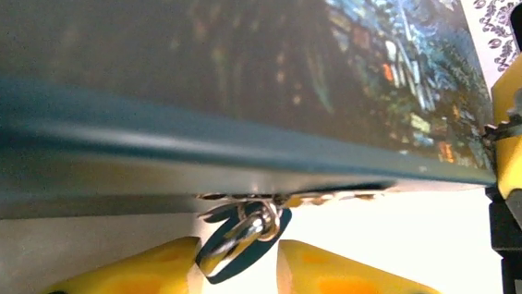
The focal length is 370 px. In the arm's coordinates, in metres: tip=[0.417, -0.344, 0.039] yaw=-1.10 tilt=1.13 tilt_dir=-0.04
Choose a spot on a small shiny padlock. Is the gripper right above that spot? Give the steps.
Small shiny padlock: pixel (245, 233)
Going straight down, the gripper lands at: (240, 255)
Gap right in the picture ≈ -0.013 m
Gap up in the picture ≈ 0.002 m
Picture right, in the arm's axes = (cos(yaw), sin(yaw)) = (cos(-1.10), sin(-1.10)) = (0.454, -0.891)
Picture up, in the arm's axes = (-sin(yaw), cos(yaw)) = (0.891, 0.454)
Move = gap right * picture right + gap up * picture up = -0.013 * (0.454, -0.891) + 0.002 * (0.891, 0.454) = (-0.004, 0.012) m
Goal = tip + move = (0.417, -0.344) + (-0.004, 0.012) = (0.413, -0.332) m
Length of the move = sqrt((-0.004)^2 + 0.012^2) = 0.013 m
Lined up (within 0.02 m)? 0.013 < 0.02, so yes
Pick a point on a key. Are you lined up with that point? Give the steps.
Key: pixel (499, 128)
Going straight down, the gripper lands at: (240, 255)
Gap right in the picture ≈ 0.036 m
Gap up in the picture ≈ 0.029 m
Picture right, in the arm's axes = (cos(yaw), sin(yaw)) = (cos(-1.10), sin(-1.10)) = (0.454, -0.891)
Picture up, in the arm's axes = (-sin(yaw), cos(yaw)) = (0.891, 0.454)
Move = gap right * picture right + gap up * picture up = 0.036 * (0.454, -0.891) + 0.029 * (0.891, 0.454) = (0.042, -0.019) m
Goal = tip + move = (0.417, -0.344) + (0.042, -0.019) = (0.459, -0.363) m
Length of the move = sqrt(0.042^2 + (-0.019)^2) = 0.046 m
Lined up (within 0.02 m)? 0.046 >= 0.02, so no
